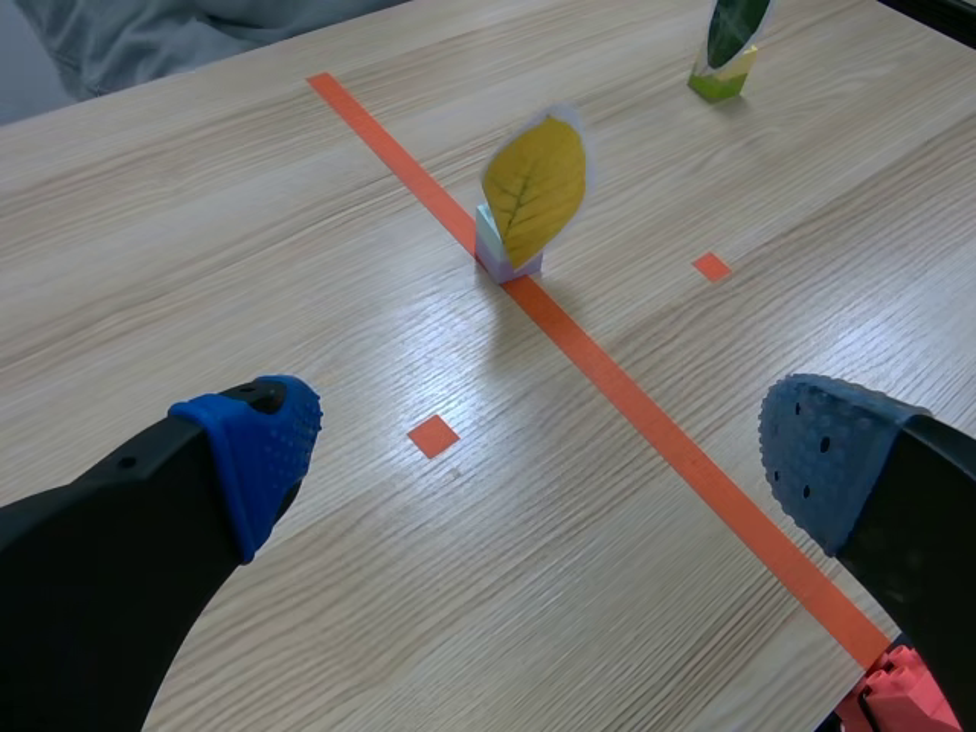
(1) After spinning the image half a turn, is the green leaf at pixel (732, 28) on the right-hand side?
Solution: no
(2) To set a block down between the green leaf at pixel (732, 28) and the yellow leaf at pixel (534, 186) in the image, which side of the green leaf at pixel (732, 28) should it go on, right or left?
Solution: left
